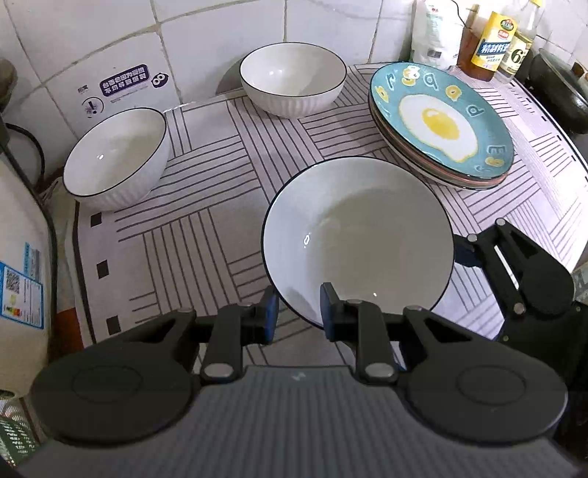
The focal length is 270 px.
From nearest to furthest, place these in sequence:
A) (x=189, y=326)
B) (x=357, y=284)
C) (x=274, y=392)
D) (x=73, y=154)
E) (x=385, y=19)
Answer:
(x=274, y=392), (x=189, y=326), (x=357, y=284), (x=73, y=154), (x=385, y=19)

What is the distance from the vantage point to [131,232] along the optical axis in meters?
0.241

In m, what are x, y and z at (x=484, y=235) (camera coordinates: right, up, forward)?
(0.136, -0.005, 0.165)

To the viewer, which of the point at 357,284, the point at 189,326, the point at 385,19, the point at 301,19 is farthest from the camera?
the point at 385,19

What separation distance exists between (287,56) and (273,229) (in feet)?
0.849

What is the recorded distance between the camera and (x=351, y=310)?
0.098 meters

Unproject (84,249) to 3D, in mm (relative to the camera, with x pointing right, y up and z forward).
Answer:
(-224, -23, 226)

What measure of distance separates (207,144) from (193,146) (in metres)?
0.016

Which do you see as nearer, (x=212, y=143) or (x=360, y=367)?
(x=360, y=367)

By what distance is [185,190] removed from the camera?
0.872 ft

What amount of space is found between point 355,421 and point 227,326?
51mm

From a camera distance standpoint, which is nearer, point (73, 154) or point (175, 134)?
point (73, 154)

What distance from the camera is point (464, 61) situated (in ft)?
1.322

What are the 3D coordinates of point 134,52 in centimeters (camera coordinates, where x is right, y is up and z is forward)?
(-18.4, 20.0, 22.4)

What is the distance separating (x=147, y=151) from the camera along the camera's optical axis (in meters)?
0.268

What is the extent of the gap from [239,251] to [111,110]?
0.254 meters

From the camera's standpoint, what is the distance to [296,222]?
0.587 feet

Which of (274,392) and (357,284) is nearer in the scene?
(274,392)

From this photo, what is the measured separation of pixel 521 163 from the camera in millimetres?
316

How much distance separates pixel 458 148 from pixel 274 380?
326mm

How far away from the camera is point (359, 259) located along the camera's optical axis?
0.189 meters

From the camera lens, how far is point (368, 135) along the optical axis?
1.008ft

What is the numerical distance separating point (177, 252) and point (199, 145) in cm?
12.8
